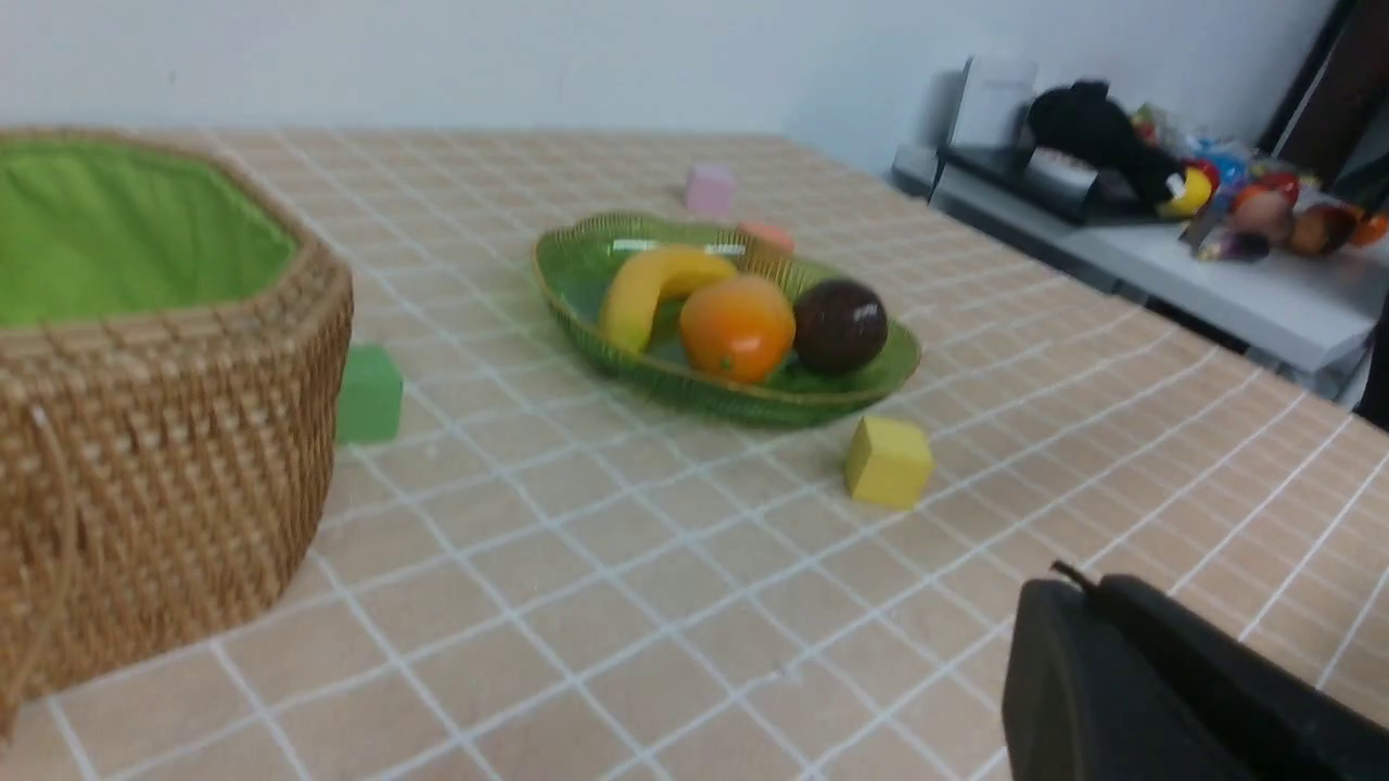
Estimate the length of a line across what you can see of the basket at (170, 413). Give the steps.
Actual size ≈ 18.6 cm
Edge pixels: (176, 150), (176, 647)
Size in the image = 647 - 150 = 497 px
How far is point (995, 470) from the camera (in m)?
0.609
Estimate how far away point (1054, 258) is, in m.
1.385
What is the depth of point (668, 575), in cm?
43.4
